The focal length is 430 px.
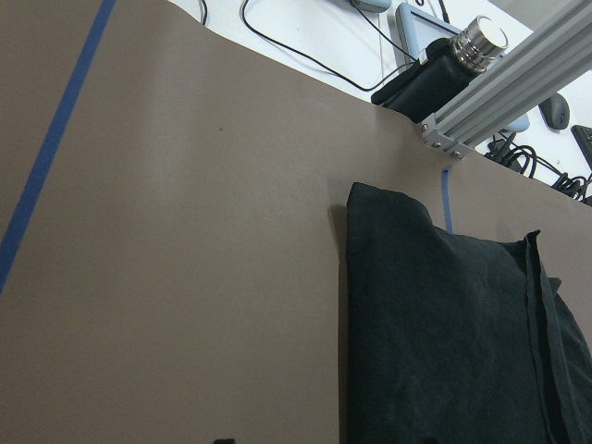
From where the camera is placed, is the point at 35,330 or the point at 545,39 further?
the point at 545,39

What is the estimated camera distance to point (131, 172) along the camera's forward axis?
1.098ft

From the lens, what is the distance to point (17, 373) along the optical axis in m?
0.249

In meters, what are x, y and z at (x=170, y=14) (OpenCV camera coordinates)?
(-0.123, -0.205, 0.419)

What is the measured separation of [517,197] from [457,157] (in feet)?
0.384

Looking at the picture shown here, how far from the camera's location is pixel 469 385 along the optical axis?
405mm

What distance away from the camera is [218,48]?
17.04 inches

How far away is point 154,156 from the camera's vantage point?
35.0 centimetres

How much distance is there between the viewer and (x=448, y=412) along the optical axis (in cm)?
37.8

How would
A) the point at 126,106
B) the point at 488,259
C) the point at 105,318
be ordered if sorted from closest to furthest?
1. the point at 105,318
2. the point at 126,106
3. the point at 488,259

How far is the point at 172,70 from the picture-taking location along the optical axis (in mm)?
394

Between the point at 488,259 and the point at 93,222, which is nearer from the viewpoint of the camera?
the point at 93,222

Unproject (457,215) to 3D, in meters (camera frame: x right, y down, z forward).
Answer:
(0.191, -0.011, 0.512)

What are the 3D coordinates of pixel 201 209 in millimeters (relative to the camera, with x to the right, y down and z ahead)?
(-78, -12, 351)

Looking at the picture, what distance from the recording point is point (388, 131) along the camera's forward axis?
51.2 centimetres

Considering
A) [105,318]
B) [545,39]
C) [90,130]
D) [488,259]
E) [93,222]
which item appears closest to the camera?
[105,318]

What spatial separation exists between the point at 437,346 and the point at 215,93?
1.048ft

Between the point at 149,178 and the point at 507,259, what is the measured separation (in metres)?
0.417

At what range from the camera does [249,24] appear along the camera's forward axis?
63.5cm

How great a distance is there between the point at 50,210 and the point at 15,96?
94mm

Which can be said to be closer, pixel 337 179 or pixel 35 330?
pixel 35 330

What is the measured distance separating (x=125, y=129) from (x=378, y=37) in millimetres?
592

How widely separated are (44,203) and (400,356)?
307 millimetres
